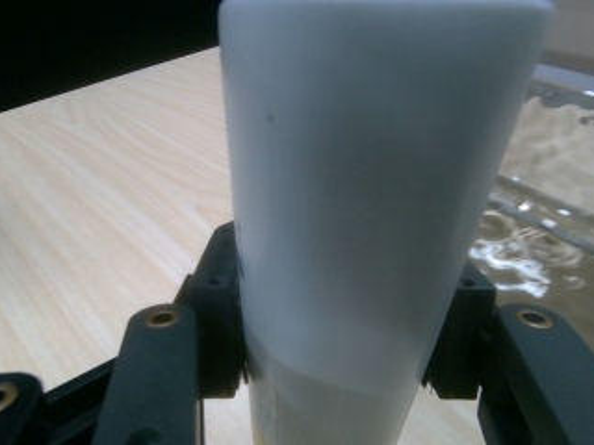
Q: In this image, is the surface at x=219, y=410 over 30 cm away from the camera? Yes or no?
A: No
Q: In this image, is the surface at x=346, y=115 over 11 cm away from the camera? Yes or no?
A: No
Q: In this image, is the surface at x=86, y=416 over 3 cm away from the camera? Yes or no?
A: Yes
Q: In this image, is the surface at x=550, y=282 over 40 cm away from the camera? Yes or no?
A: No
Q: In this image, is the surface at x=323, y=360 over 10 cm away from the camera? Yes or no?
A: No
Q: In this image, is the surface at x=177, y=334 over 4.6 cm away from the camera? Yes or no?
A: Yes
